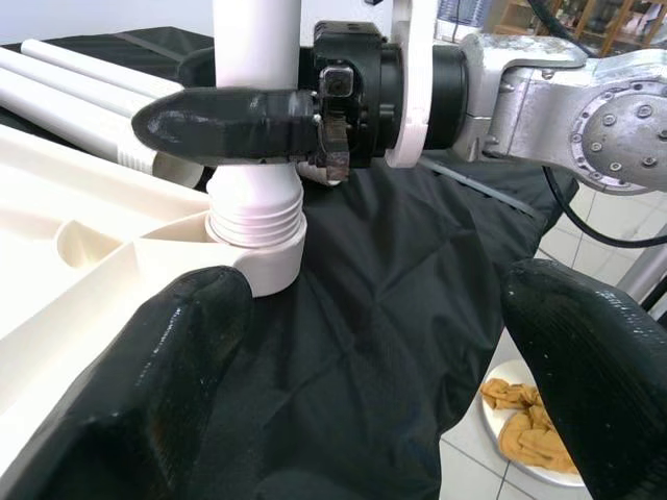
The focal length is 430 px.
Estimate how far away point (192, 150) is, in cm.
16.1
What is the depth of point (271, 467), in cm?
19.8
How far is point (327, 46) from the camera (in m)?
0.17
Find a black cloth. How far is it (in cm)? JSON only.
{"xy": [362, 361], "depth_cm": 25.5}
